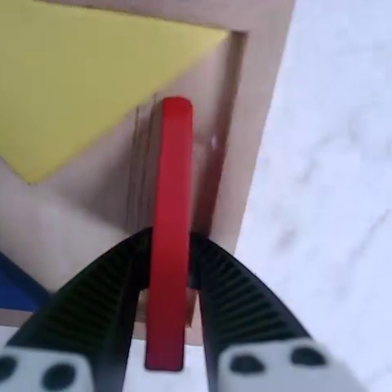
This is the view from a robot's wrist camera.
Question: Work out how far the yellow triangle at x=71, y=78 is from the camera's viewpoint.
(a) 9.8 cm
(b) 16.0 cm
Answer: (a) 9.8 cm

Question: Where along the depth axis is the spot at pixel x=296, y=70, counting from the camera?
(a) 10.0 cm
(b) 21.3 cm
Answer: (a) 10.0 cm

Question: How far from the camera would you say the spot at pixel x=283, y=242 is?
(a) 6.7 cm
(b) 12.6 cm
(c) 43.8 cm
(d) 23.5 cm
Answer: (b) 12.6 cm

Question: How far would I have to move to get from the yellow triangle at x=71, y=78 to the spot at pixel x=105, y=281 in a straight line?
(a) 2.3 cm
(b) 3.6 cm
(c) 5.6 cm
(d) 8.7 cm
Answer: (c) 5.6 cm

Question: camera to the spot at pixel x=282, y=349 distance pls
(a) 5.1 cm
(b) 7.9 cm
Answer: (b) 7.9 cm

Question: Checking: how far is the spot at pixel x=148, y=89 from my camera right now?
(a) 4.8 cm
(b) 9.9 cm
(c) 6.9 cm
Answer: (b) 9.9 cm

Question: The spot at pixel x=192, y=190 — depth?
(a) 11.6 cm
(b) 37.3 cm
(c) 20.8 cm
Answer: (a) 11.6 cm

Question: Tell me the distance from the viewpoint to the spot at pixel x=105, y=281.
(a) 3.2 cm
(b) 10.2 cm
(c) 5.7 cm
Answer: (b) 10.2 cm

